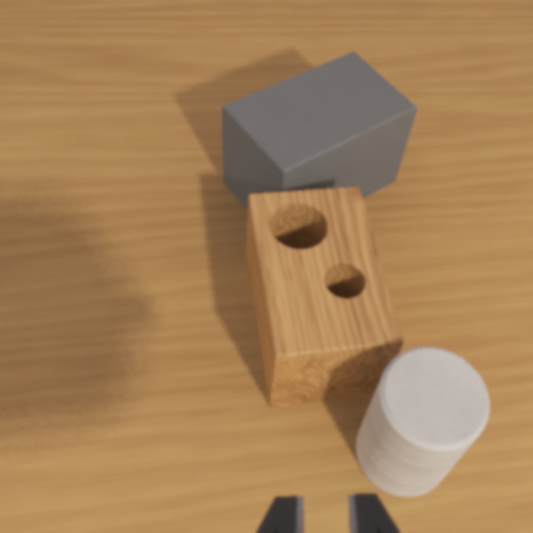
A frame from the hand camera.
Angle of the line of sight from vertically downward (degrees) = 35
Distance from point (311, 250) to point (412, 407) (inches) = 2.7
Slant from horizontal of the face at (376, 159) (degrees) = 90
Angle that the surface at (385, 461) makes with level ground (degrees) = 90
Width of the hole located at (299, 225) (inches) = 0.9
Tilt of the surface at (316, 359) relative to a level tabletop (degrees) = 89
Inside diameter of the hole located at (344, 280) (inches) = 0.6
